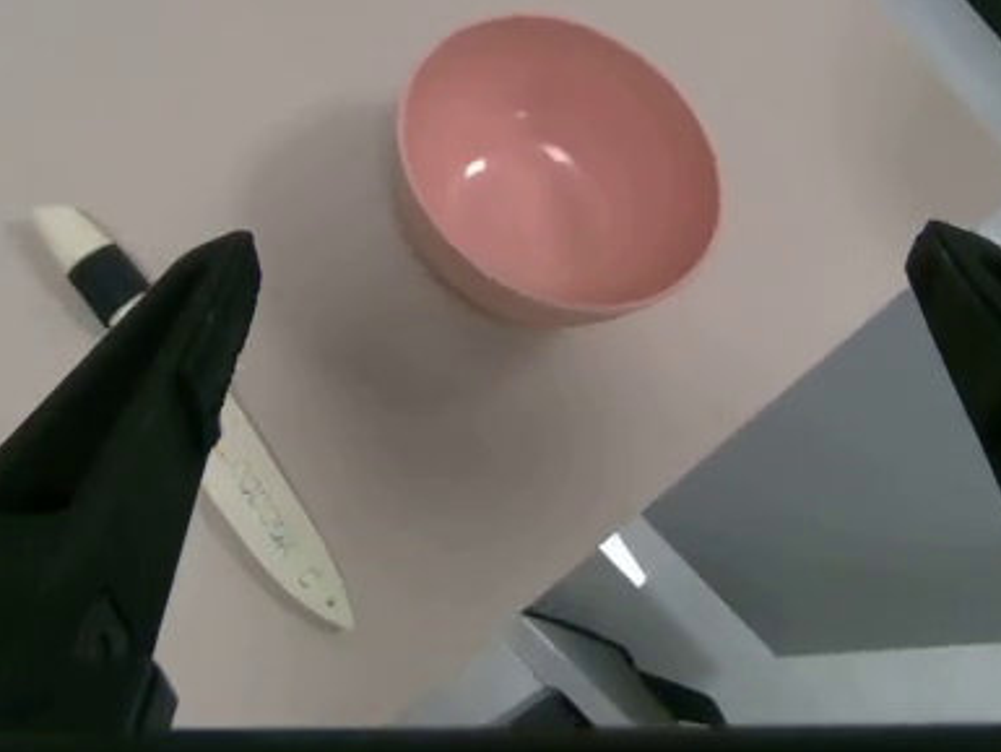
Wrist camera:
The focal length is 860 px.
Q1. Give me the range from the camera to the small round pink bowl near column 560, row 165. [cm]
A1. 43.8 cm

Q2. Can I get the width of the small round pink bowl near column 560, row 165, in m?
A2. 0.143 m

